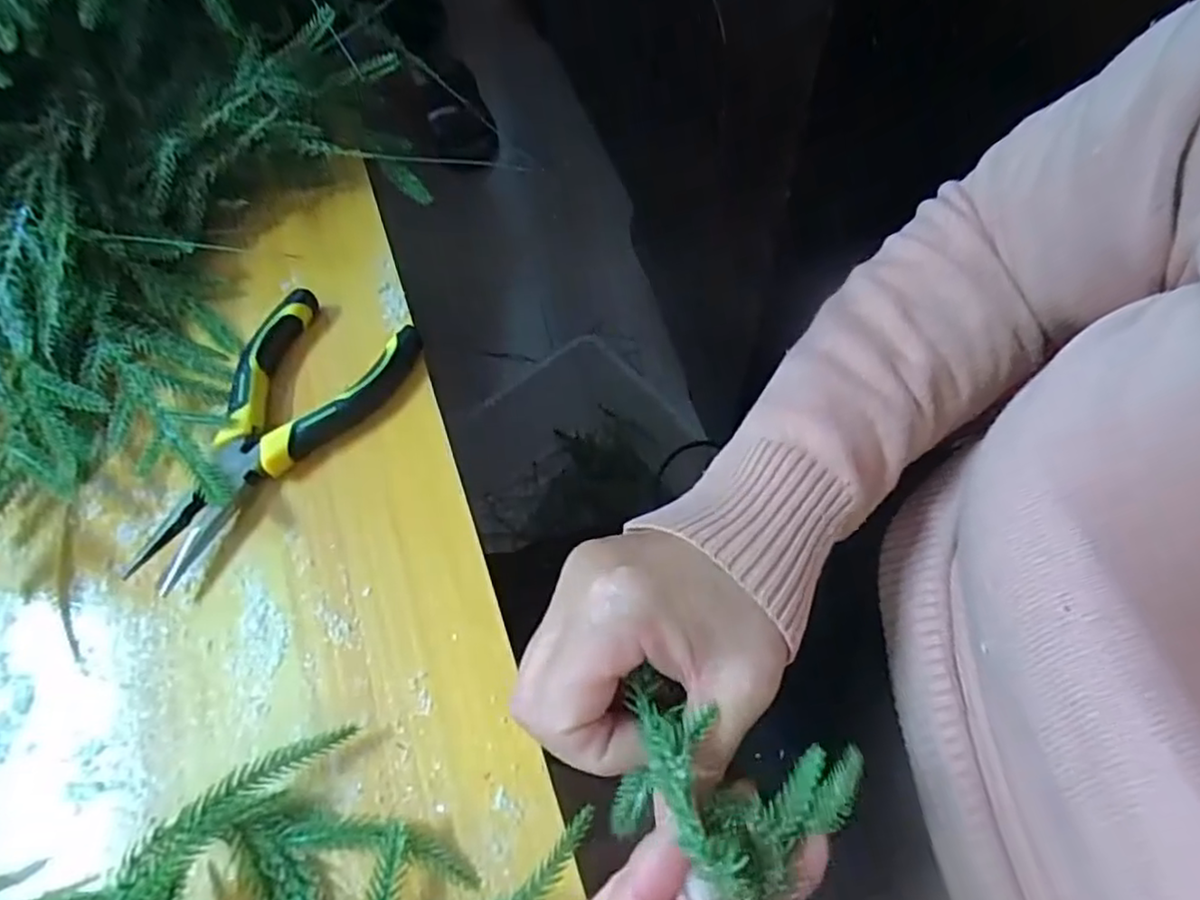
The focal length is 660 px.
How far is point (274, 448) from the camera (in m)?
0.307
